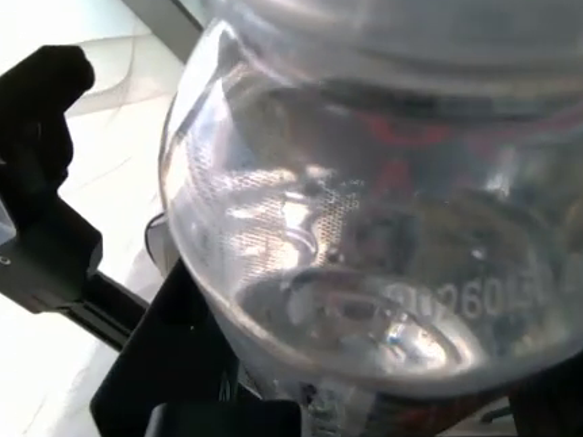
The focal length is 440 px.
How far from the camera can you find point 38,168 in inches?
10.05

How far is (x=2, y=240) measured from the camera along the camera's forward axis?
283mm

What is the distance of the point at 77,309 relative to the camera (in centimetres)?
35.1

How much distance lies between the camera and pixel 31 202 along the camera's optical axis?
0.897ft

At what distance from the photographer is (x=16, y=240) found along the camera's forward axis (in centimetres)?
28.4

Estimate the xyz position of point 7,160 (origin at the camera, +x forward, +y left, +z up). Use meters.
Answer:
(0.227, 0.142, 0.029)

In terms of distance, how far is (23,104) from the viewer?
9.08 inches

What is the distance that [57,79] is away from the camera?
24.9 cm

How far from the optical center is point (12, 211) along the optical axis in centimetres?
26.6

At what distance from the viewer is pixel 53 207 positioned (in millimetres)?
295
